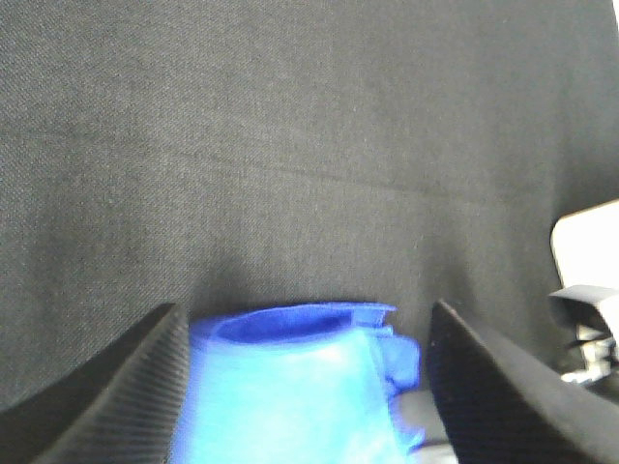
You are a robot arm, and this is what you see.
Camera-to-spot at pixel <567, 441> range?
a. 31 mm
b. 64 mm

b

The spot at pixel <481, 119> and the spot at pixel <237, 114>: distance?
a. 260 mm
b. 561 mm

a

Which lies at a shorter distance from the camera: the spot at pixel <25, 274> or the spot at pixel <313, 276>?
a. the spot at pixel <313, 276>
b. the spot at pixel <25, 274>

b

